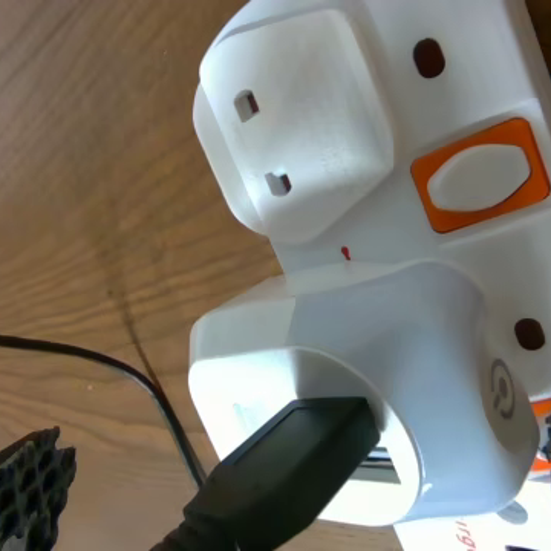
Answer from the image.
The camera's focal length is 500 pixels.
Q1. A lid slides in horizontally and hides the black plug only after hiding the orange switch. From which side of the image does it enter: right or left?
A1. right

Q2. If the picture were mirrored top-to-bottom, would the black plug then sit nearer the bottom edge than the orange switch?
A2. no

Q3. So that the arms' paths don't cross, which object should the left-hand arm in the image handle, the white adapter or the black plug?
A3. the black plug

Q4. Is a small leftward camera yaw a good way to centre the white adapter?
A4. no

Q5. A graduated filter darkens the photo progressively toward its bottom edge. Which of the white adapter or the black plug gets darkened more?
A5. the black plug

